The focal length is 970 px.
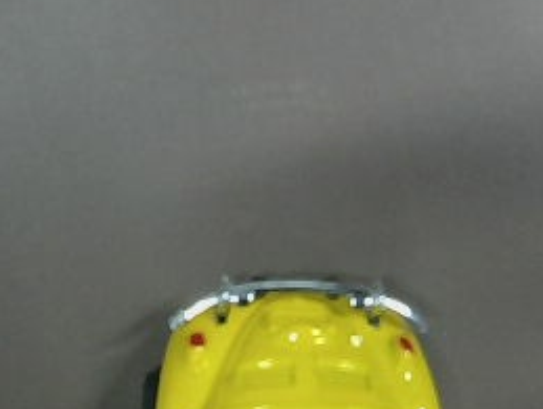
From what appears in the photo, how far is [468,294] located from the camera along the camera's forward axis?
17.6cm

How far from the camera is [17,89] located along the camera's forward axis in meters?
0.161

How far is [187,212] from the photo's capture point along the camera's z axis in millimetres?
167

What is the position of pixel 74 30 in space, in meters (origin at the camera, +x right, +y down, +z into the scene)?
(-0.033, -0.029, 0.161)

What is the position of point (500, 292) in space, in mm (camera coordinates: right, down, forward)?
(41, 16, 177)

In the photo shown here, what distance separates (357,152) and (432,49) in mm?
22

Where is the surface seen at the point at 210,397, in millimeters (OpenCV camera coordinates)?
(-9, 29, 147)

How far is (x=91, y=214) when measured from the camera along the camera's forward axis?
6.49 inches

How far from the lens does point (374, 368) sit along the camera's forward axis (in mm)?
149

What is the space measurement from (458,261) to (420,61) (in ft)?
0.118

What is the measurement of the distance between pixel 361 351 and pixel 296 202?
32mm

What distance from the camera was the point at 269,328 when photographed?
151 millimetres

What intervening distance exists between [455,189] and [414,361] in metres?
0.036

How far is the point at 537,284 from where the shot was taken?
178 millimetres

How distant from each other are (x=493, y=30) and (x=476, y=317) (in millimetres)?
51

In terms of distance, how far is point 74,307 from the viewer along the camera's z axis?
0.166 m

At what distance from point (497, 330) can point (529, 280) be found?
11 millimetres

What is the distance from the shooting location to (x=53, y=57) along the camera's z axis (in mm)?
161
